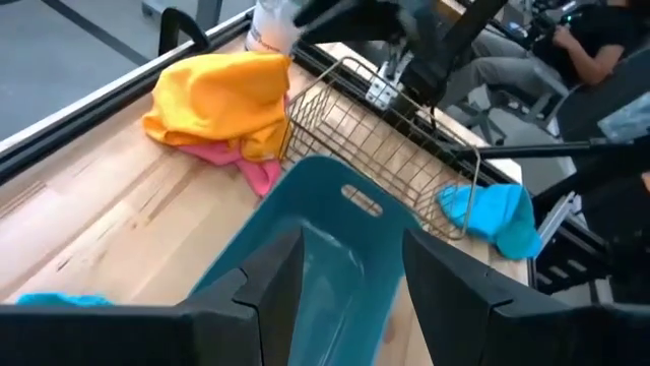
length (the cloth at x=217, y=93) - 0.17 m.
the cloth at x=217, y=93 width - 0.12 m.
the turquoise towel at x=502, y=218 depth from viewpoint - 0.60 m.
